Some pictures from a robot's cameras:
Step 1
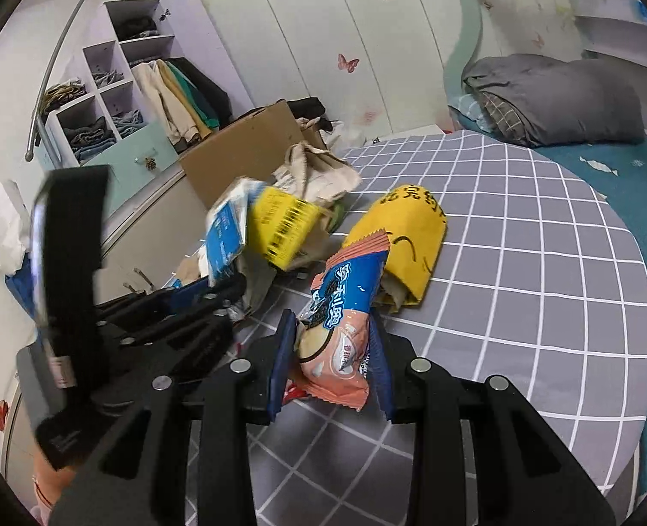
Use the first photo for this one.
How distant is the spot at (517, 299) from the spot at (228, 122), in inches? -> 58.5 inches
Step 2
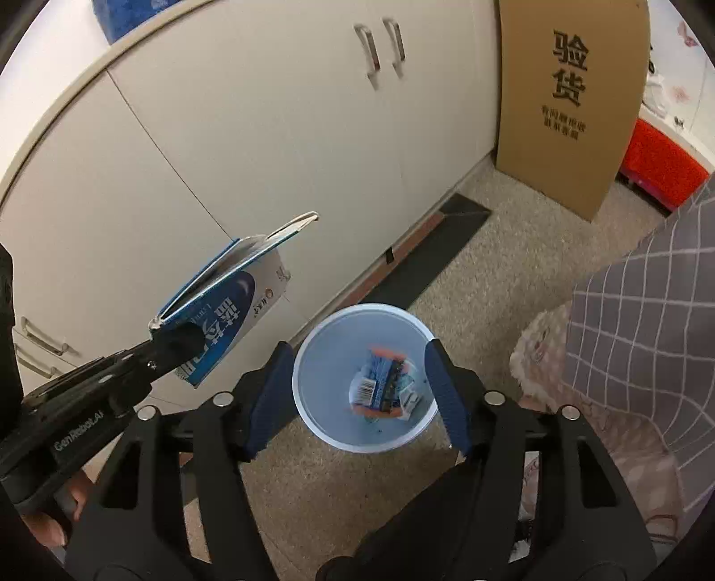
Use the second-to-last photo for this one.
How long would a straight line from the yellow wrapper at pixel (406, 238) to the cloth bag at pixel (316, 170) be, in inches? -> 6.4 inches
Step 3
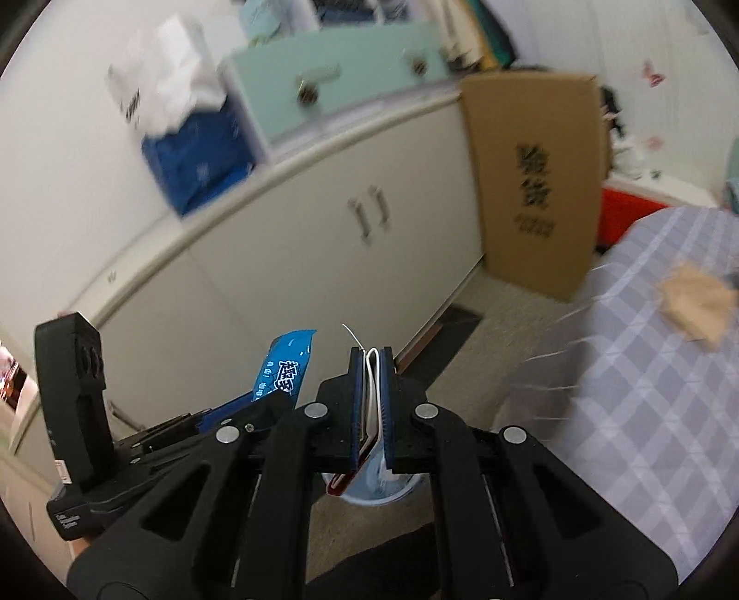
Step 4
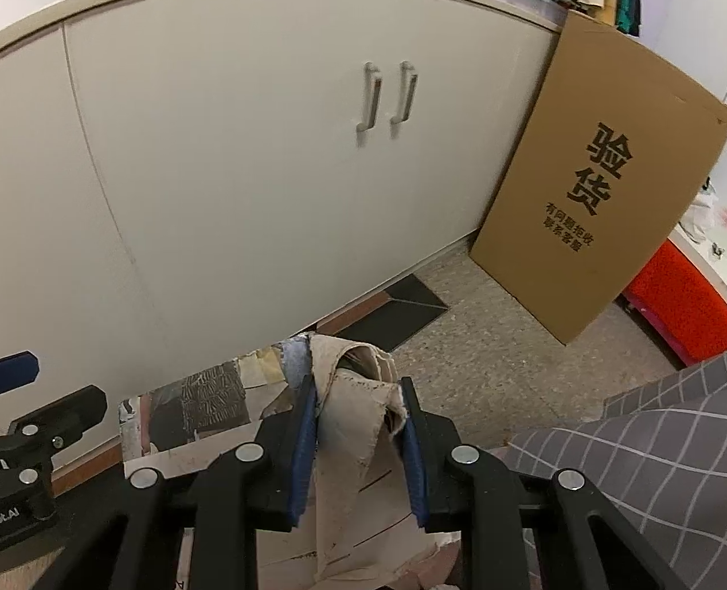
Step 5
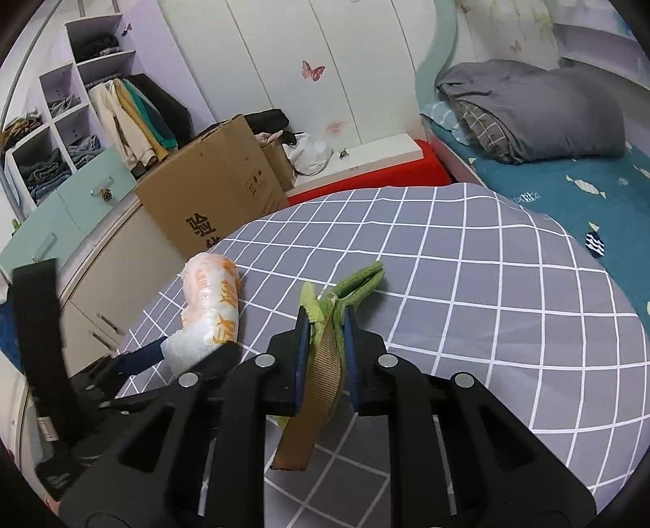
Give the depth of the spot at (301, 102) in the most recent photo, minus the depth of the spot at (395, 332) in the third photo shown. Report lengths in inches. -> 10.8 inches
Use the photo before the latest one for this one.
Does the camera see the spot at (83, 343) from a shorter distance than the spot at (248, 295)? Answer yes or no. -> Yes
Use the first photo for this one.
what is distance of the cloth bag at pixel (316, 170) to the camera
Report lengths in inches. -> 11.1 inches
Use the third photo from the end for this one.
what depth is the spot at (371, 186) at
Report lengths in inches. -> 25.3 inches
